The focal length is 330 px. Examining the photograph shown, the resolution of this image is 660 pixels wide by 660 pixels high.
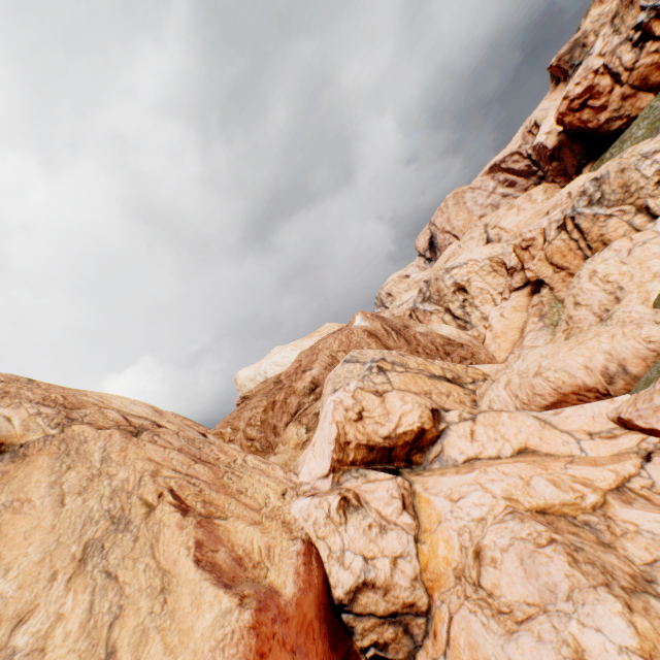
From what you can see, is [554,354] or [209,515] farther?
[554,354]

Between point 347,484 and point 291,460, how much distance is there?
5.64 meters

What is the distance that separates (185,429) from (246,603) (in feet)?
44.1

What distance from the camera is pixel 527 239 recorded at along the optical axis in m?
32.3

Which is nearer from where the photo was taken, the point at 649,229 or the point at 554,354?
the point at 554,354

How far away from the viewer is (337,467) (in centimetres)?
1255

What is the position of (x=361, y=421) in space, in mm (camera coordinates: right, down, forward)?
(1271, 3688, 13336)

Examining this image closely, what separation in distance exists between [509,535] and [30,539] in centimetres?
1192

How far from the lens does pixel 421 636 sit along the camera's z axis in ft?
30.2

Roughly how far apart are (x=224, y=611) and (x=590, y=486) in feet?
29.8

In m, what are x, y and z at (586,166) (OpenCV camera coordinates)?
(46.84, -29.87, 60.31)

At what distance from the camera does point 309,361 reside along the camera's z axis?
2317cm

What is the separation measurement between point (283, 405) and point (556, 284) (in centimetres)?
2576

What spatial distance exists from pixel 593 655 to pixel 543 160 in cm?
8445

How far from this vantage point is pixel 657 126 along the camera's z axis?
42.0 meters

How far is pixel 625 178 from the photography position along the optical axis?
953 inches

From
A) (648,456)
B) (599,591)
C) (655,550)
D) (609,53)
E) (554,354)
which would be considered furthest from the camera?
(609,53)

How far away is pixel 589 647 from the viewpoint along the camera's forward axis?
5797mm

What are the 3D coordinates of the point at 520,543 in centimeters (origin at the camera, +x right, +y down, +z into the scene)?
(442, 497, 766)

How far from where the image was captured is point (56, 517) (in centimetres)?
897

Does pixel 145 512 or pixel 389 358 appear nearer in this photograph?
pixel 145 512

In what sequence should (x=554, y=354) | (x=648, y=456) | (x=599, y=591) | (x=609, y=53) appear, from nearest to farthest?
(x=599, y=591)
(x=648, y=456)
(x=554, y=354)
(x=609, y=53)

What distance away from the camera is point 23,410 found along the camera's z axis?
12.9 m
